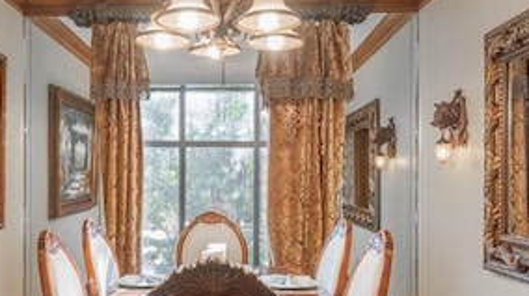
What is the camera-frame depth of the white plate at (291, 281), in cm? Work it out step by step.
Edges: (262, 281), (316, 281)
Real span across the line of sight ≈ 27.9 cm
Span in the image = 316 − 262 = 54 px
Focal length ≈ 550 px
Distance from the camera = focal length × real span ÷ span in the image = 550 × 27.9 ÷ 54 = 284.2 cm
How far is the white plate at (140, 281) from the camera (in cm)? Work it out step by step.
Edges: (118, 280), (162, 281)
Real span across the line of sight ≈ 22.4 cm
Span in the image = √((162 − 118)² + (281 − 280)²) = 44 px
Distance from the camera = focal length × real span ÷ span in the image = 550 × 22.4 ÷ 44 = 280.0 cm
